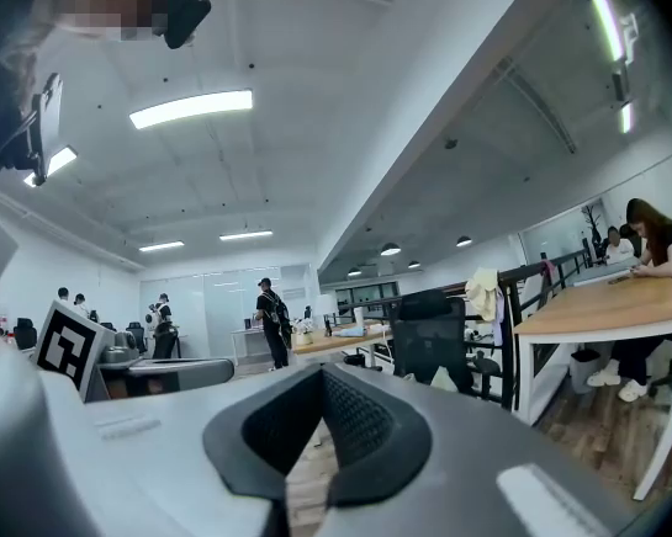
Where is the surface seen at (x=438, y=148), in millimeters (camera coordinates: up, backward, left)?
(2268, -2975, -1960)

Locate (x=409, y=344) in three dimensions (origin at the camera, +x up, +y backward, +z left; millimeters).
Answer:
(-490, -1126, -486)

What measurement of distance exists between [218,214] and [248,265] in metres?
1.595

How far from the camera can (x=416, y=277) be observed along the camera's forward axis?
7.182m

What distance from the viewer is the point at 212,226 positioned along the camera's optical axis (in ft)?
14.830

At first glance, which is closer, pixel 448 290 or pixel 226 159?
pixel 448 290

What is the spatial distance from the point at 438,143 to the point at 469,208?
324.8 cm

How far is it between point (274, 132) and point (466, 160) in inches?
151.92

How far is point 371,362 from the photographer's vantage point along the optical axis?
7.180ft

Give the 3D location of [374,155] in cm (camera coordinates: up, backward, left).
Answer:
(125.3, -188.8, -43.7)

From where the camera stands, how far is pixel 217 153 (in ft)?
8.532

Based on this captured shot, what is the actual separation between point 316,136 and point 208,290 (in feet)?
15.113

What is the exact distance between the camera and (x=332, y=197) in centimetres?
349.0

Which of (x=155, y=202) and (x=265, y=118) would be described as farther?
(x=155, y=202)

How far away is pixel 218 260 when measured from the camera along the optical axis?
15.522ft

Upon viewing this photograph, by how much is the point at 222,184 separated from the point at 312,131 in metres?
2.195

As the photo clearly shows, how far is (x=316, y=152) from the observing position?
3155 mm

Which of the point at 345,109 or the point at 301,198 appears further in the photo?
the point at 301,198

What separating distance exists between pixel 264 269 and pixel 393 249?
11.881 ft

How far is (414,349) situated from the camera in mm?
1092

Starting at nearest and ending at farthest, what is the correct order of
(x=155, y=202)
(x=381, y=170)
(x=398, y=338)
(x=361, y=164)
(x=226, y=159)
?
1. (x=398, y=338)
2. (x=381, y=170)
3. (x=361, y=164)
4. (x=226, y=159)
5. (x=155, y=202)

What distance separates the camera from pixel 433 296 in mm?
1149

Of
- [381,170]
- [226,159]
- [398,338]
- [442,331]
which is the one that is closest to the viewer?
[442,331]
